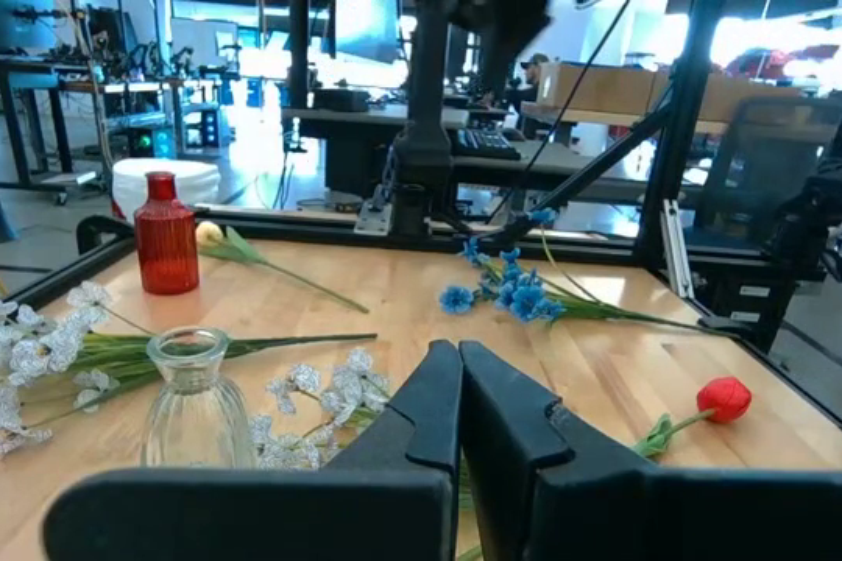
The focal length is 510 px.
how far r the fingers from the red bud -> It's 0.38 m.
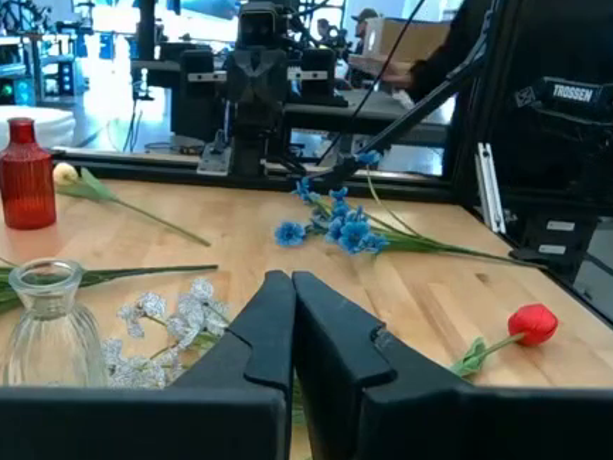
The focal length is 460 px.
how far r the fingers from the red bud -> It's 0.38 m.
